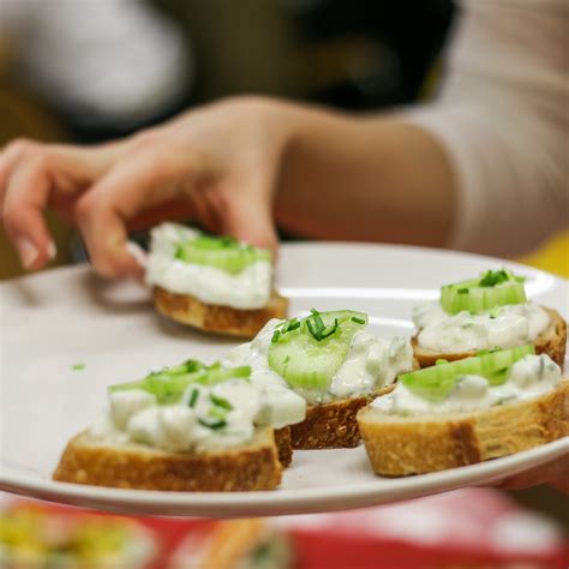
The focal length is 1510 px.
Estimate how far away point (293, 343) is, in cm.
45.4
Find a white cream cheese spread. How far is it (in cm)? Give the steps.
Location: (198, 417)
Edge pixels: (90, 429), (304, 405)
Span in pixels = sqrt((304 - 90)^2 + (429 - 405)^2) = 215 px
Real span: about 6.1 cm
Depth = focal length * real span / span in pixels = 1510 * 6.1 / 215 = 42.8 cm
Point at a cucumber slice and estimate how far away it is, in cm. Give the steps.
Location: (181, 379)
Edge pixels: (109, 390), (250, 367)
Span in pixels = sqrt((250 - 109)^2 + (390 - 367)^2) = 143 px
Real span: about 4.0 cm
Depth = focal length * real span / span in pixels = 1510 * 4.0 / 143 = 42.2 cm
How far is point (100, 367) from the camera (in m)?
0.54
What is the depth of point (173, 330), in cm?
58.4
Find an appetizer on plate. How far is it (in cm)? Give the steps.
Location: (187, 432)
Edge pixels: (63, 454), (303, 415)
Span in pixels = sqrt((303 - 63)^2 + (454 - 415)^2) = 243 px
Real span: about 6.9 cm
Depth = focal length * real span / span in pixels = 1510 * 6.9 / 243 = 42.9 cm
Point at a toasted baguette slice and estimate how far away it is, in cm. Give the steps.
Location: (171, 466)
Edge pixels: (58, 466), (281, 468)
Span in pixels = sqrt((281 - 58)^2 + (468 - 466)^2) = 223 px
Real span: about 6.3 cm
Depth = focal length * real span / span in pixels = 1510 * 6.3 / 223 = 42.7 cm
